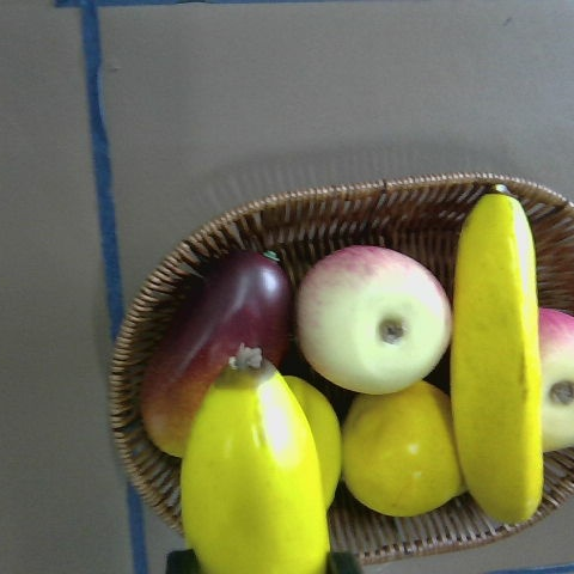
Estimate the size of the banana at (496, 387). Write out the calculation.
Actual size ≈ 17.4 cm
Endpoints: (493, 189), (498, 519)
Size in pixels = √((498 - 493)² + (519 - 189)²) = 330 px
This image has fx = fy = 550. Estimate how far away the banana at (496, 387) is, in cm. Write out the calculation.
Distance from the camera = focal length · actual size / size in pixels = 550 · 17.4 / 330 = 29.0 cm
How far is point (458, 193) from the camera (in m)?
0.307
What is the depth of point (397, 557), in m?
0.337
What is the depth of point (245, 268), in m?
0.285
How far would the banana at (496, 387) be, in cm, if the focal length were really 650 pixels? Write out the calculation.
Distance from the camera = focal length · actual size / size in pixels = 650 · 17.4 / 330 = 34.3 cm
